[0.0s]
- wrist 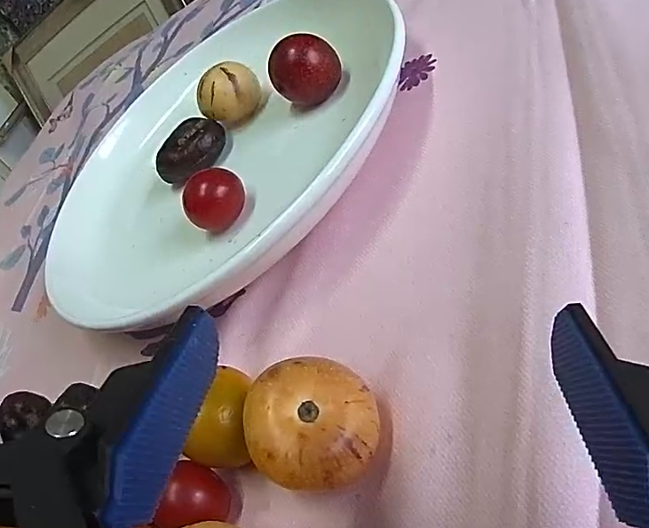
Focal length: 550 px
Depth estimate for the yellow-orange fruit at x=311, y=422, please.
15.6 centimeters
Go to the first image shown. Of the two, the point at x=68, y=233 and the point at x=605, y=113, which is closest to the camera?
The point at x=605, y=113
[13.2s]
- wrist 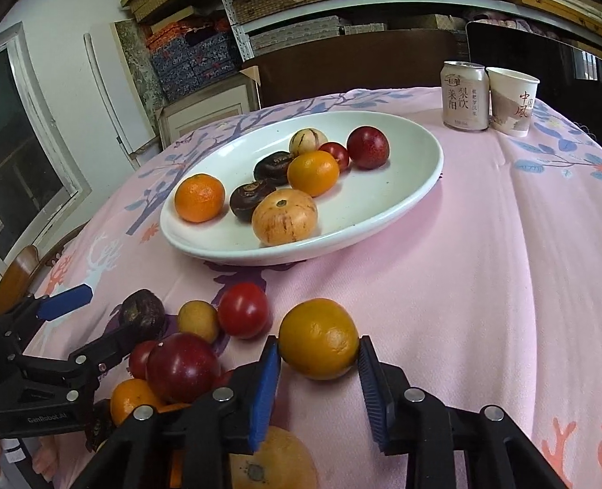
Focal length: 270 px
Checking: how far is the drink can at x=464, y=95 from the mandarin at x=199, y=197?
31.4 centimeters
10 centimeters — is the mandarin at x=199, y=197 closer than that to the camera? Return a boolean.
False
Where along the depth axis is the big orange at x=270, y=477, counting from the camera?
6.8 centimeters
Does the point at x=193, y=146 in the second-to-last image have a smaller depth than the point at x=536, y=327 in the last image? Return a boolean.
False
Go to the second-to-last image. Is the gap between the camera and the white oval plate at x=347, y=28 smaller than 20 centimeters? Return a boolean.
False
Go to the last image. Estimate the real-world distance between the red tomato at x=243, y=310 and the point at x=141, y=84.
164.2 centimeters
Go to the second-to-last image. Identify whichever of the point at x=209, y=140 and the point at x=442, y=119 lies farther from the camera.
The point at x=209, y=140
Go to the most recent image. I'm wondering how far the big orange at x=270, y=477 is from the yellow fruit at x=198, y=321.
9.5 centimeters
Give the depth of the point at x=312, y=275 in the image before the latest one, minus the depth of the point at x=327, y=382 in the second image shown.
11.1 centimeters
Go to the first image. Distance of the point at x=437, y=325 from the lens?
18.0 centimeters
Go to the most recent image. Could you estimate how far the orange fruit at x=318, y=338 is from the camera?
10.4 centimeters
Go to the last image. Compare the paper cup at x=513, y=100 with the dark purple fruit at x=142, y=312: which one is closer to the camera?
The dark purple fruit
